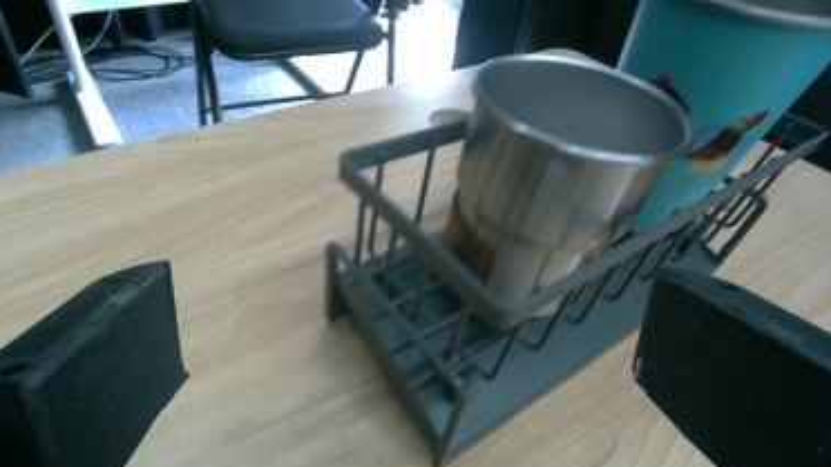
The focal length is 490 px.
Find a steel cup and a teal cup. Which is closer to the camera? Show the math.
Steel cup: pixel (548, 186), depth: about 15.7 cm
Teal cup: pixel (720, 77), depth: about 19.1 cm
Depths: 15.7 < 19.1
Answer: steel cup
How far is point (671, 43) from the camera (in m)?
0.20
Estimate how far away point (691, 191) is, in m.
0.23
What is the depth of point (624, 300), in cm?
26.3
